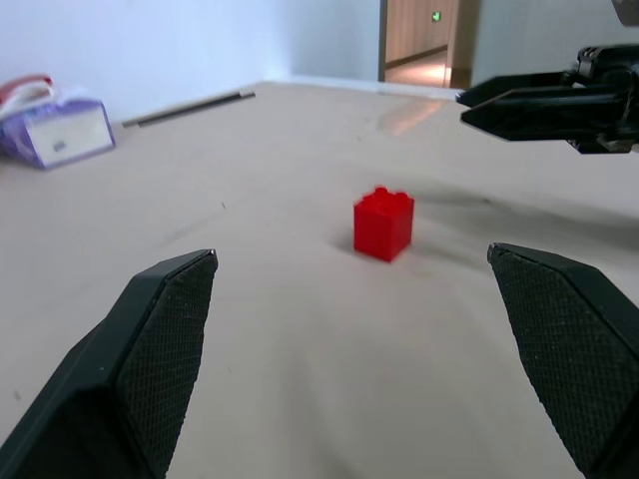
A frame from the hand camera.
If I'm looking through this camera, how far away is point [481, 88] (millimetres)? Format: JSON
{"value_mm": 285}
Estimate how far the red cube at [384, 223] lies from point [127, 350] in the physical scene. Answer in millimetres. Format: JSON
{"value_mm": 201}
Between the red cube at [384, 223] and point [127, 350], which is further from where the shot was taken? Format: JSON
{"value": "red cube at [384, 223]"}
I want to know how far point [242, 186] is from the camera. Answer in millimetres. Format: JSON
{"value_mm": 379}
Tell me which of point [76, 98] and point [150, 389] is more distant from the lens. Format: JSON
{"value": "point [76, 98]"}
